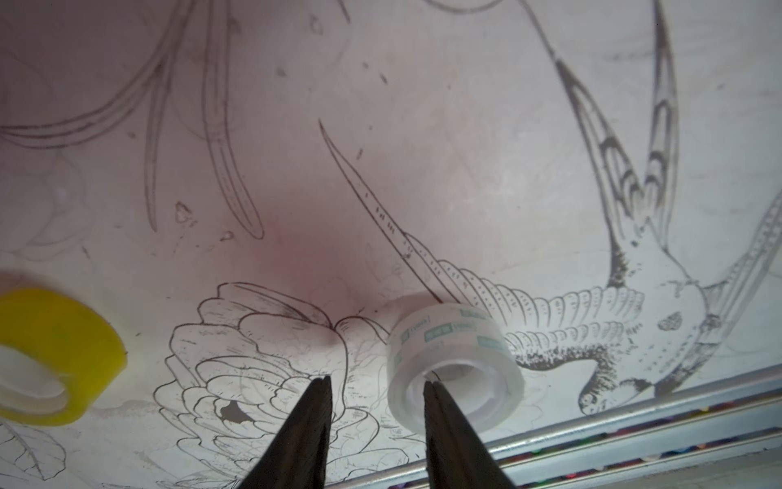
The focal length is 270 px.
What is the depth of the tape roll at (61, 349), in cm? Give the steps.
Real span ≈ 4.6 cm
Opposite edges: (63, 296), (63, 424)
Span in pixels = 424 − 296 = 128 px
Depth = focal length × real span / span in pixels = 270 × 4.6 / 128 = 9.7 cm
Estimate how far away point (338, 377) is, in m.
0.117
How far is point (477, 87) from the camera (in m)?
0.068
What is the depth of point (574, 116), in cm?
7.1
